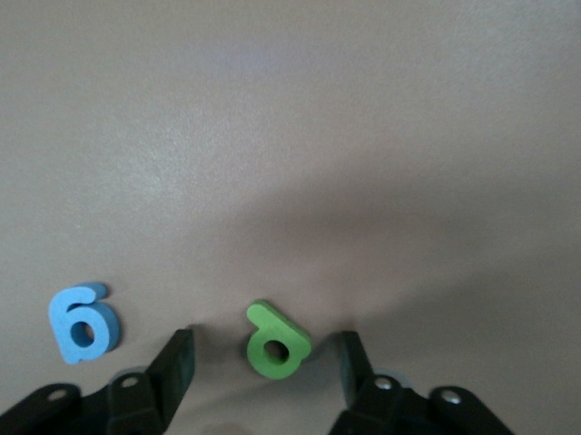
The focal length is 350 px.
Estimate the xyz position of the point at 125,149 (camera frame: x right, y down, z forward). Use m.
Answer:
(-0.072, -0.030, 0.151)

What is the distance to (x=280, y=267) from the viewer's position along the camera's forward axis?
0.502 feet

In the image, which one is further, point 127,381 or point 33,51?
point 33,51

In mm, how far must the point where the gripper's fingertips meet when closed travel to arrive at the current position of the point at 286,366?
18

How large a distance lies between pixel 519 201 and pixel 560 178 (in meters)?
0.02

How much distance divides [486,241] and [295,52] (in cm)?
11.4

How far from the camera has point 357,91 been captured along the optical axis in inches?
5.75

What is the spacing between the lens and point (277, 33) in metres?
0.14

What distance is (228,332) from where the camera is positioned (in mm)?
156

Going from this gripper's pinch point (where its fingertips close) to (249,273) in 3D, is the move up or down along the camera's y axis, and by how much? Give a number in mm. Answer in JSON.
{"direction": "up", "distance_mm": 36}

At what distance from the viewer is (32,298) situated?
0.519 ft

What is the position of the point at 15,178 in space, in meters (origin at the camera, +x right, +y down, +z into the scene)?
(-0.123, -0.018, 0.154)

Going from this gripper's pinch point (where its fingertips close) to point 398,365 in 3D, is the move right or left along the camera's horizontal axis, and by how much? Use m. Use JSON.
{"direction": "right", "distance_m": 0.057}

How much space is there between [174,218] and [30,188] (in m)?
0.07

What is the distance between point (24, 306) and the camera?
0.16 metres

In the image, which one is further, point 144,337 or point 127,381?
point 144,337

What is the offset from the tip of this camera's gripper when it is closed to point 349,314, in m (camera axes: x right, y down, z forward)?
(0.035, -0.018, -0.010)

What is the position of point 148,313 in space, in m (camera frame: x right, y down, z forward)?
(-0.065, 0.042, 0.157)

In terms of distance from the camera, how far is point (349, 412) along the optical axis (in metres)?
0.09

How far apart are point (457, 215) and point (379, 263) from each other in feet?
0.13

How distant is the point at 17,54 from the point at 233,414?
18.5cm

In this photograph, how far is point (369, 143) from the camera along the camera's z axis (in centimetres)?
14.8

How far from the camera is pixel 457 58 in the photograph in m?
0.14

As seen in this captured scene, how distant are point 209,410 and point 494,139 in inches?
6.81
